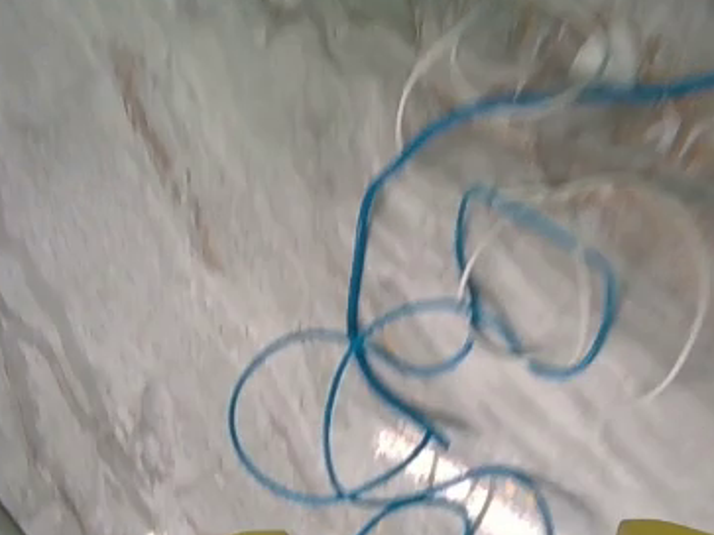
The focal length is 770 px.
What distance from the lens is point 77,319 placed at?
35.5 cm

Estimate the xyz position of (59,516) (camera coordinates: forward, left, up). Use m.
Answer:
(0.356, 0.131, -0.111)

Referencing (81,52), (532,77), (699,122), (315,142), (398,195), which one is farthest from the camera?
(81,52)

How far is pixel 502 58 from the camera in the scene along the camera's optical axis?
0.23m

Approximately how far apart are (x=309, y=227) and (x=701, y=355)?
14.0cm

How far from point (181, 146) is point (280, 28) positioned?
0.07m

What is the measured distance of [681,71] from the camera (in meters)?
0.20

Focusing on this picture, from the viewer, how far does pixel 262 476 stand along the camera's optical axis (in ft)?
0.93

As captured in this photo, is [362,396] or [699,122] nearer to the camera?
[699,122]

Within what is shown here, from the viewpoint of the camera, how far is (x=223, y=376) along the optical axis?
0.30 m

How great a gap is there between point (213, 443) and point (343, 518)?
6.5cm

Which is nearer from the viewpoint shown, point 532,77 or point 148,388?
point 532,77

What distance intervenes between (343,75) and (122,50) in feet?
0.41

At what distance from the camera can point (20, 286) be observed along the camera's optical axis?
1.257 feet

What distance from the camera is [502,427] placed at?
225mm

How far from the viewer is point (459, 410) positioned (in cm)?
23.5

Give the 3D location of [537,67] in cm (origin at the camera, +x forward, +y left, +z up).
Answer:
(22.5, -5.4, 6.0)

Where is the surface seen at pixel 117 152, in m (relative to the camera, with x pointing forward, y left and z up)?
(0.344, 0.102, 0.050)

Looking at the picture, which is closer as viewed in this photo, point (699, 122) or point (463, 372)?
point (699, 122)

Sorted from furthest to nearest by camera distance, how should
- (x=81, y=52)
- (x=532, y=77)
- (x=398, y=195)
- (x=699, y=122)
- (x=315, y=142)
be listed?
(x=81, y=52)
(x=315, y=142)
(x=398, y=195)
(x=532, y=77)
(x=699, y=122)

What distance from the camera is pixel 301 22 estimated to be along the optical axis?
283 mm

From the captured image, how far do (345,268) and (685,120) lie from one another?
0.395 ft

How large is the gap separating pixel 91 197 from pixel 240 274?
9.9cm
